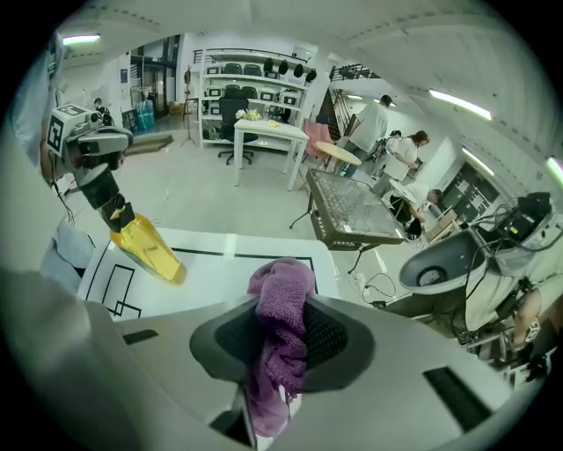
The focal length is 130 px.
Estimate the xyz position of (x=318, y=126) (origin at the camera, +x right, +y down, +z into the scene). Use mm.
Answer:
(790, -2379, 2643)

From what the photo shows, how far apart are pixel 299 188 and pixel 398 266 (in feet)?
6.161

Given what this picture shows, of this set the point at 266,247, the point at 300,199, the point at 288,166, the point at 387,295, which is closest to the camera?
the point at 266,247

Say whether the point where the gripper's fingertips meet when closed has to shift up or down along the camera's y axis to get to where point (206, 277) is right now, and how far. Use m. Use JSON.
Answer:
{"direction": "down", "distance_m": 0.041}

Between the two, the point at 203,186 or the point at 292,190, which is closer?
the point at 203,186

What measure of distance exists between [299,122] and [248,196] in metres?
2.261

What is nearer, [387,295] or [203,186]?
[387,295]

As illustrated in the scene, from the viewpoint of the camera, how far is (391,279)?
1.290m

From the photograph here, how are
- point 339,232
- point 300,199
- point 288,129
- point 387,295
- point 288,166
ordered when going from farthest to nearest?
1. point 288,166
2. point 300,199
3. point 288,129
4. point 387,295
5. point 339,232

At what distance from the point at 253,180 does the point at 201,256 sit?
1893mm

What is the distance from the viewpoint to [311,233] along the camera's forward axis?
152.2 centimetres

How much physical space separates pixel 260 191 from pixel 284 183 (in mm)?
467

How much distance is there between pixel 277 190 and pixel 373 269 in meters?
1.621

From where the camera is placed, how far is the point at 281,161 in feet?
8.426

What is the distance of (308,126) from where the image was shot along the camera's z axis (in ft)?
8.437

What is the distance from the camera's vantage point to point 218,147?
96.36 inches

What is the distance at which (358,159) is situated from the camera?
1.469 metres

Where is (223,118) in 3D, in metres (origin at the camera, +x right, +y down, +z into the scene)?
(-0.989, -1.745, 1.663)

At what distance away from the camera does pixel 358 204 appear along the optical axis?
0.790 metres

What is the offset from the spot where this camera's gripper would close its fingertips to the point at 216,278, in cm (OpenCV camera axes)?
(-12.0, 4.4, 11.6)

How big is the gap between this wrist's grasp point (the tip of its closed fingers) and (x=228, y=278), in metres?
0.163

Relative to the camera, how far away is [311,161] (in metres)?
2.972

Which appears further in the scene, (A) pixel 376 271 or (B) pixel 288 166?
(B) pixel 288 166

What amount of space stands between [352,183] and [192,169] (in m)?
2.294

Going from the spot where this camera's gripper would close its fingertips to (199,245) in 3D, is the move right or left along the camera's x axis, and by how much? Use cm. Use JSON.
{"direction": "left", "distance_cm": 17.4}

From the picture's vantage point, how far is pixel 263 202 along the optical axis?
167.1 cm

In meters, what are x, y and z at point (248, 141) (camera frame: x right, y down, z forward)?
(-0.577, -1.370, 1.865)
